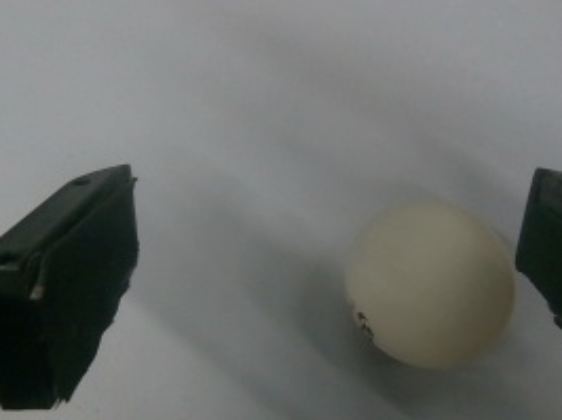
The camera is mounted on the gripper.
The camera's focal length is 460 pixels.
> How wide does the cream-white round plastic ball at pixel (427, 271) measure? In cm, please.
3.6
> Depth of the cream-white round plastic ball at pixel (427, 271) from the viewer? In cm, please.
10.1
